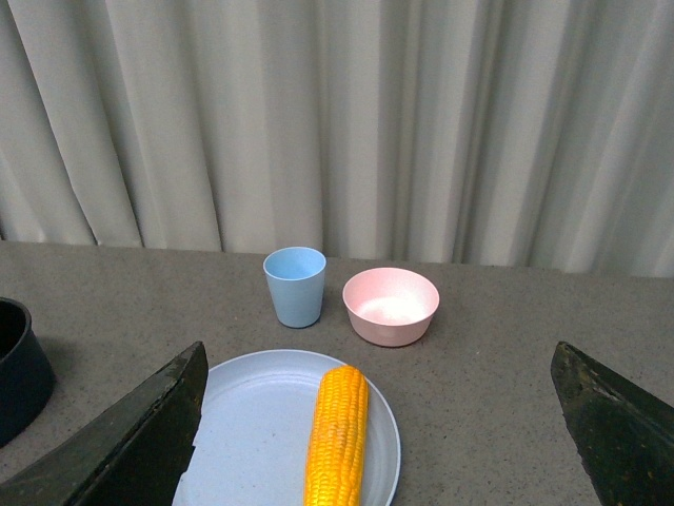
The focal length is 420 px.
Input: Depth-wise, the point at x=136, y=218 or the point at x=638, y=327: which comes first?
Output: the point at x=638, y=327
Input: In this picture, how far from the camera is the point at x=299, y=185 in inches? A rough figure will do. Spell it out.
Output: twenty-five inches
Input: What is the distance between the camera and the point at x=292, y=198 in inches? A rough figure will do. Spell it out.
Output: twenty-six inches
Input: is the point at x=554, y=285 further away than 50 inches from cam
True or false?
Output: false
Input: What's the z-distance of the point at x=612, y=39 from the camera in inches? A rough figure will do. Spell it out.
Output: twenty-one inches
Input: Can you tell how far the point at x=312, y=191 is from the camera in inches? A rough figure will do. Spell it out.
Output: twenty-six inches
